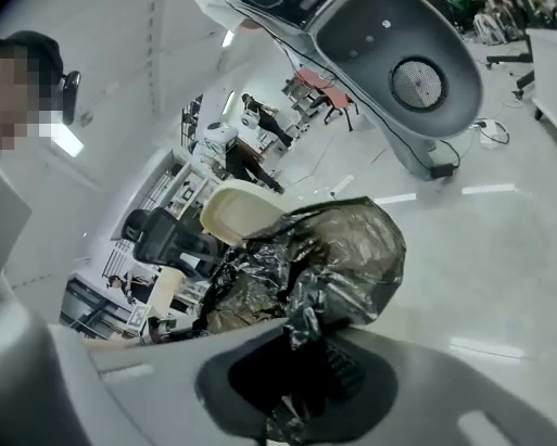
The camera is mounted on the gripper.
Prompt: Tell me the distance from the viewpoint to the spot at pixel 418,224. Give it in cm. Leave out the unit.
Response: 54.0

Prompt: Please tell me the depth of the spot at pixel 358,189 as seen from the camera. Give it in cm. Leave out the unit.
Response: 99.3

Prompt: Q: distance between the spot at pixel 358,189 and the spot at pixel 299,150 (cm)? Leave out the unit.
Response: 255.0

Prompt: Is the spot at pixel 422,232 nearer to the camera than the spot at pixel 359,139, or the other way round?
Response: spot at pixel 422,232

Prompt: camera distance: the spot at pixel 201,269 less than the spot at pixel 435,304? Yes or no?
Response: no

